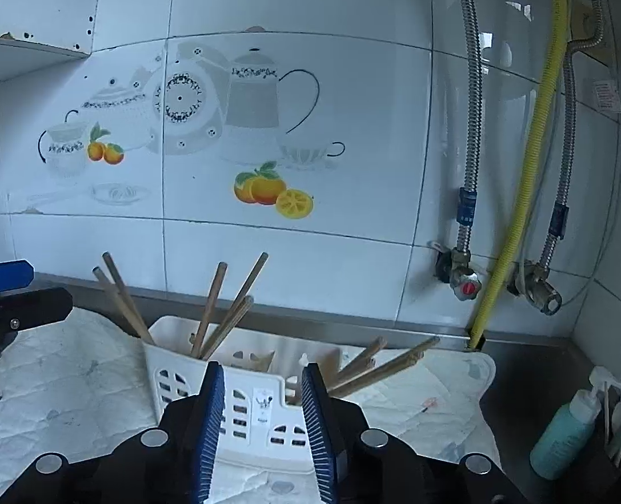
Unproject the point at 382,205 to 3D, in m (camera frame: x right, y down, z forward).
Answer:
(0.089, -0.058, 0.426)

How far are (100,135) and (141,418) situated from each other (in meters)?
0.39

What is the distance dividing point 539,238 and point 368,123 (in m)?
0.27

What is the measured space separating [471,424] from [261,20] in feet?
1.97

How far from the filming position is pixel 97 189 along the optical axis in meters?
0.43

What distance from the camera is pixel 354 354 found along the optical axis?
1.466ft

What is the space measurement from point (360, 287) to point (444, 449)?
24.5 cm

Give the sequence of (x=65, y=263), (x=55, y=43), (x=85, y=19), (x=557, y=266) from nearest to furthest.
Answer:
(x=55, y=43)
(x=85, y=19)
(x=557, y=266)
(x=65, y=263)

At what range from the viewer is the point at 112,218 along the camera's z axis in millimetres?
447

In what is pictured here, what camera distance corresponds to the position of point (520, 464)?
13.88 inches

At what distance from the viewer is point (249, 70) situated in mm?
382

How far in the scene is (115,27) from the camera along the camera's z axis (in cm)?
35.9

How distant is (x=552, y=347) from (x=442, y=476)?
0.52m

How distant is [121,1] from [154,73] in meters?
0.14

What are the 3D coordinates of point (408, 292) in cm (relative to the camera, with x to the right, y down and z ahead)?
(13.2, 5.2, 45.9)

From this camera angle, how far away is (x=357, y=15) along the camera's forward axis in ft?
1.16

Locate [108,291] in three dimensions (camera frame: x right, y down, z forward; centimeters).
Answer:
(-17.1, 3.1, 26.4)

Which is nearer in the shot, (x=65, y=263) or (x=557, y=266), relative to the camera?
(x=557, y=266)

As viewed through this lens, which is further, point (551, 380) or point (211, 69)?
point (551, 380)

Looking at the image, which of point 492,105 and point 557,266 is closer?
point 492,105

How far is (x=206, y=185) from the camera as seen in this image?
1.407 ft

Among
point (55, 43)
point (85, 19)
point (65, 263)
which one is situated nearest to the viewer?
point (55, 43)

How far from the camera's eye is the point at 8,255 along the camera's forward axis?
47.6cm
